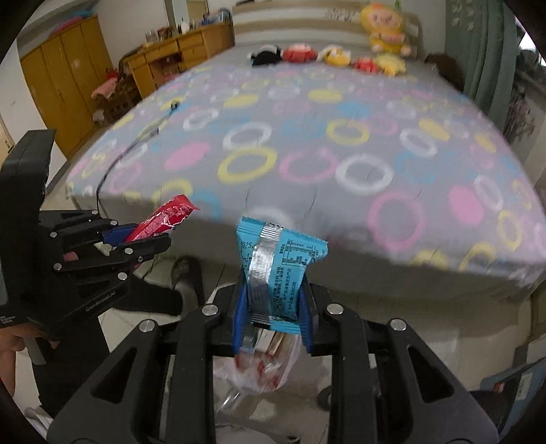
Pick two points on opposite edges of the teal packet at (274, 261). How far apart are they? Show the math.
True size ≈ 5.4 cm
Edges: (255, 320), (286, 228)
Apparent size = √((286 − 255)² + (320 − 228)²) = 97 px
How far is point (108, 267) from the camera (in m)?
0.110
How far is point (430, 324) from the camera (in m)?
0.522
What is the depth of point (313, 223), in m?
0.307
